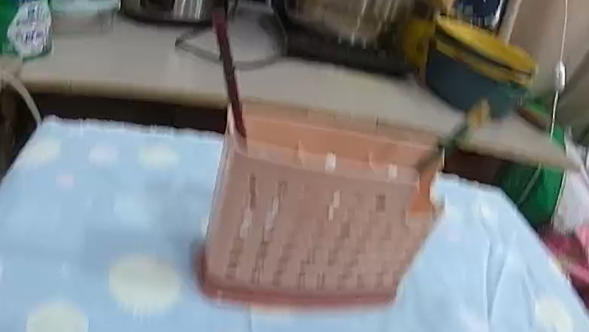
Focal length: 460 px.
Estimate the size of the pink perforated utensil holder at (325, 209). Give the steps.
Actual size: about 15.7 cm
Opposite edges: (305, 305), (341, 119)
Size in pixels = sqrt((341 - 305)^2 + (305 - 119)^2) = 189 px
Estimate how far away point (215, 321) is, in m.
0.356
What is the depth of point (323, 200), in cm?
32.2
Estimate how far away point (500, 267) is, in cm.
50.2
